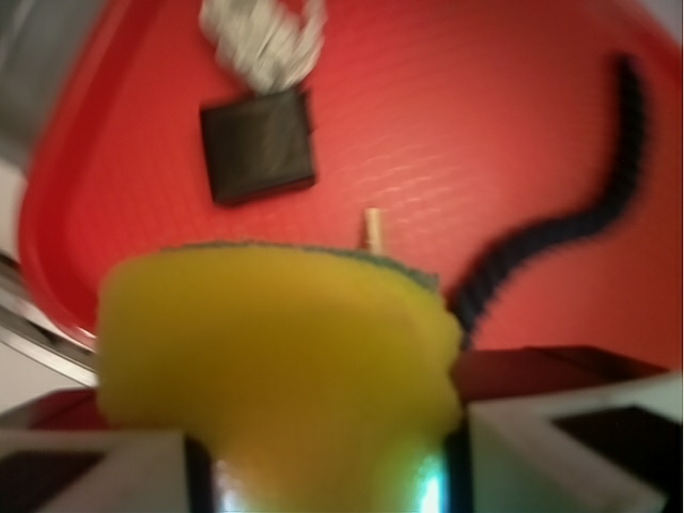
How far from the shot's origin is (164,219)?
17.1 cm

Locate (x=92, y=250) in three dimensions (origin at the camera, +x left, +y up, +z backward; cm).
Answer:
(11.7, 0.6, -17.2)

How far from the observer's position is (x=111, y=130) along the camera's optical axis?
166 mm

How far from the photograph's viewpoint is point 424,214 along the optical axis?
173mm

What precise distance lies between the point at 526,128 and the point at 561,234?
0.183 feet

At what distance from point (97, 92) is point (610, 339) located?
0.295m

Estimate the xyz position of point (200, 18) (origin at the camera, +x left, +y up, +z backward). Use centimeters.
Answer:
(6.0, 11.6, -16.1)

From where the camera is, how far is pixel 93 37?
15.0 centimetres

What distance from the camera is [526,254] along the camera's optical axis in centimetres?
16.8

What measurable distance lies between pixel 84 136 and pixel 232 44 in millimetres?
85

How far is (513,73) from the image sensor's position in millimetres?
169

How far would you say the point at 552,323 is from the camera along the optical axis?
0.181 meters

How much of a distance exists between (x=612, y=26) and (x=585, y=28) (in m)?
0.019

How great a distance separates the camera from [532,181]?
0.572ft

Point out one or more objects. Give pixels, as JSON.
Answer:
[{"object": "green sponge", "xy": [283, 362]}]
